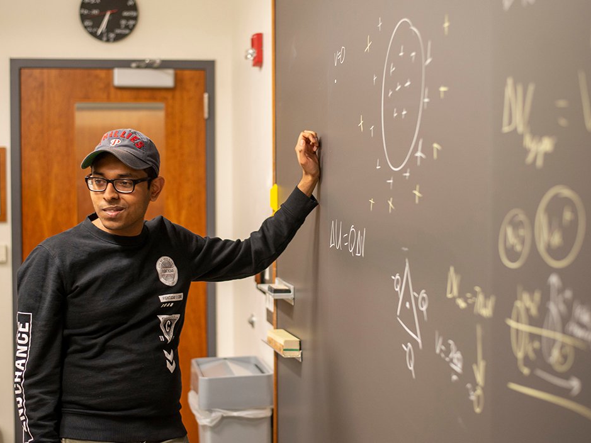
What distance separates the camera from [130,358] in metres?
1.64

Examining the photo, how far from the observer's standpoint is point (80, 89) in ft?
11.8

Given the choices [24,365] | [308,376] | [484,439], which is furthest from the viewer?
[308,376]

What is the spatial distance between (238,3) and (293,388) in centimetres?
203

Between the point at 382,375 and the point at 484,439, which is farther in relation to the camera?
the point at 382,375

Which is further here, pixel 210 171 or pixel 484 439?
pixel 210 171

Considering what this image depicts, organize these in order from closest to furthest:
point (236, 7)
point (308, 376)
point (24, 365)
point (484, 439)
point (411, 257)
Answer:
point (484, 439) < point (411, 257) < point (24, 365) < point (308, 376) < point (236, 7)

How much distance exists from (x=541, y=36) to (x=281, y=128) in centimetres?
150

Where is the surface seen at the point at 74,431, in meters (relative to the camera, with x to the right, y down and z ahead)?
(-0.50, 0.48, 1.60)

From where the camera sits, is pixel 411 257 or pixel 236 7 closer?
pixel 411 257

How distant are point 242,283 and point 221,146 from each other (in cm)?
81

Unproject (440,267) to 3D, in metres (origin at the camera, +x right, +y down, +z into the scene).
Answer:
(0.22, 0.07, 1.05)

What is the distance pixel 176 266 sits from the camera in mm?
1762

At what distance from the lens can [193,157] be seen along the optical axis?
370cm

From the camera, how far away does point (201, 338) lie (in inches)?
147

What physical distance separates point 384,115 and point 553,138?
1.83 ft

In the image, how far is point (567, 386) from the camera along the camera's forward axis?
738mm

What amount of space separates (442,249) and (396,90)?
1.08 feet

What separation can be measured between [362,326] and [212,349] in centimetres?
241

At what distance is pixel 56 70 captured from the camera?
3.58 m

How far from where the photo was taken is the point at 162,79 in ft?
11.9

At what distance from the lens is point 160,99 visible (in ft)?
12.0

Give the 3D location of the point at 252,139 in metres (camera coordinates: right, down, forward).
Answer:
(-0.18, -0.34, 2.94)
